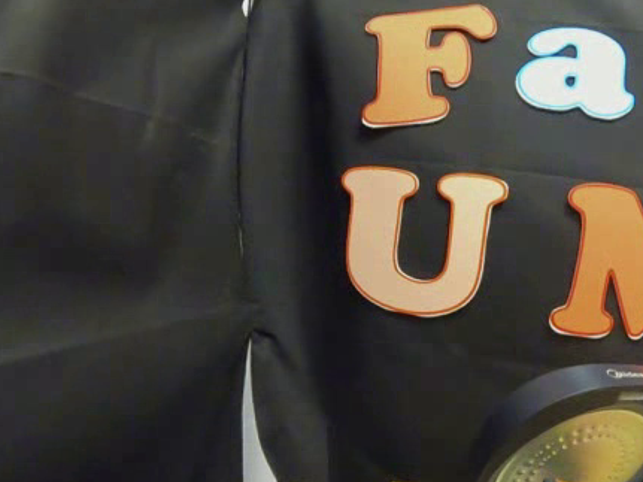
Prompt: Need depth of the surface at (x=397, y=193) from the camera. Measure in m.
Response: That's 0.931 m.

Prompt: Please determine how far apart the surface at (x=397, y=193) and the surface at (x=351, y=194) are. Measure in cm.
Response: 9.9 cm

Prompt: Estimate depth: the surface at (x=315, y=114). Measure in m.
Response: The surface at (x=315, y=114) sits about 1.050 m away.

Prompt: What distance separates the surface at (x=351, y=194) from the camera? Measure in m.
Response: Looks like 0.975 m.

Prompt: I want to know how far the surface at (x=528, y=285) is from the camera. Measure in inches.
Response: That's 32.0 in.

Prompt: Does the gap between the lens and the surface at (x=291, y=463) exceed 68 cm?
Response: yes

